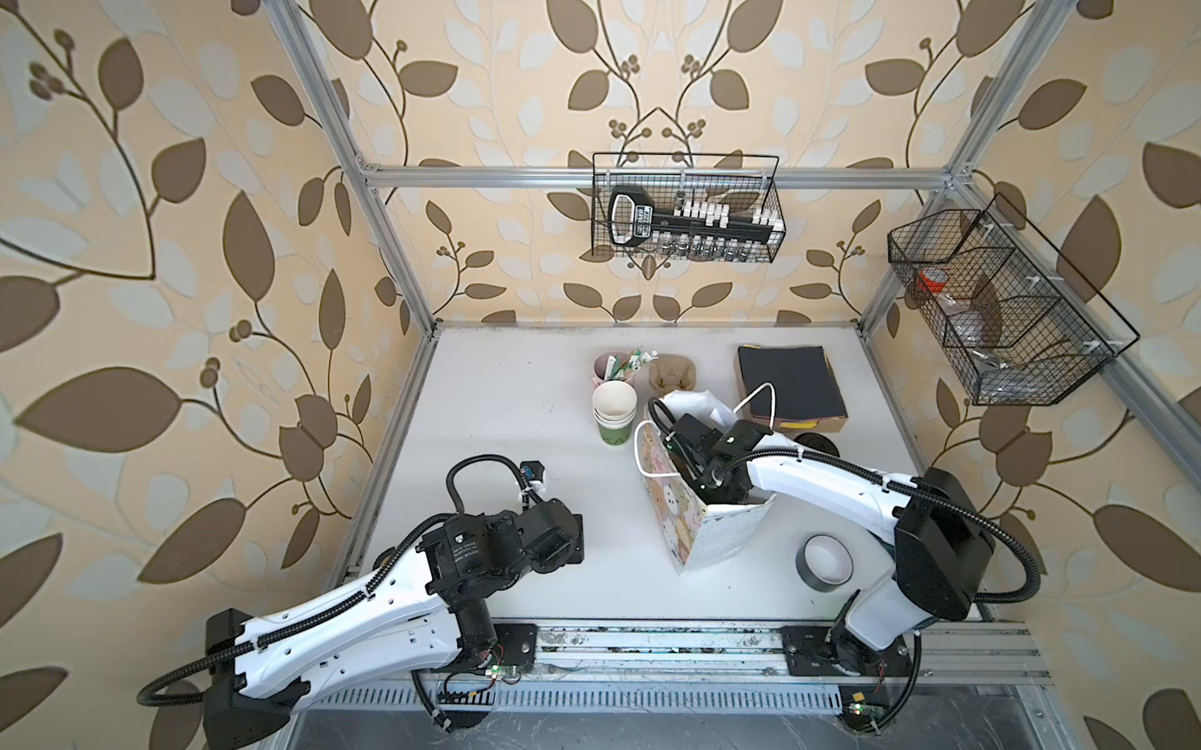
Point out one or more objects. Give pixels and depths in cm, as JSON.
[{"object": "stack of paper cups", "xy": [613, 405], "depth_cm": 96.7}, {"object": "grey tape roll", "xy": [814, 584], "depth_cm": 82.6}, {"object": "pink cup of sachets", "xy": [608, 365], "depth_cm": 90.0}, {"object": "plastic bottle red cap", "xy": [960, 310], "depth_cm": 70.3}, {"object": "aluminium base rail", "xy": [764, 644], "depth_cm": 76.7}]
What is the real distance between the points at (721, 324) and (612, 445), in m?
0.483
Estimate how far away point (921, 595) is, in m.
0.470
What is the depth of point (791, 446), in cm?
57.4
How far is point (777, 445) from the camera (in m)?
0.582
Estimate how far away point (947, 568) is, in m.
0.436
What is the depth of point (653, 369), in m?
1.076
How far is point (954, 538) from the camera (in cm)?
47.4
